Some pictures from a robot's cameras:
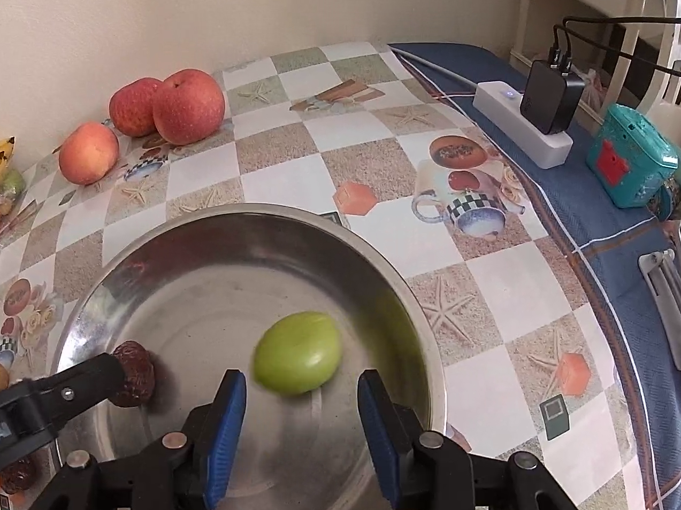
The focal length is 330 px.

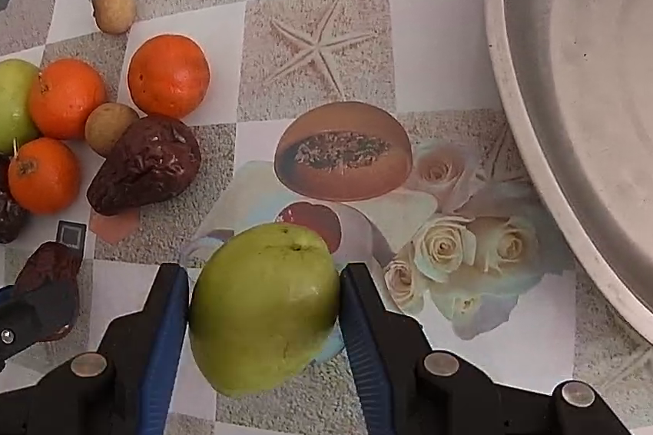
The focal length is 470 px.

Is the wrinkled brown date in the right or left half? left
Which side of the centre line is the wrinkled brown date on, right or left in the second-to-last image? left
